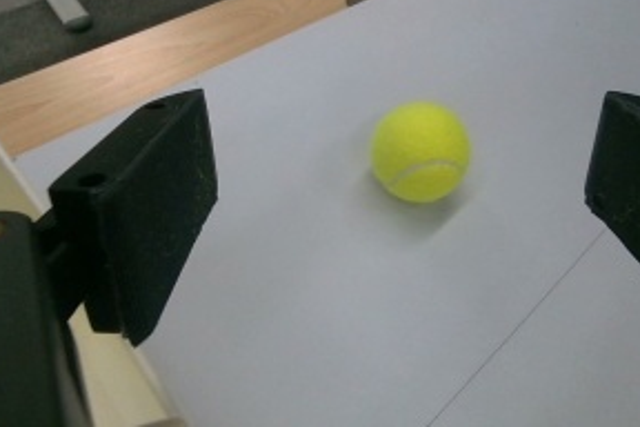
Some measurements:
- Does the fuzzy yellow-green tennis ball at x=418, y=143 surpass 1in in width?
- Yes.
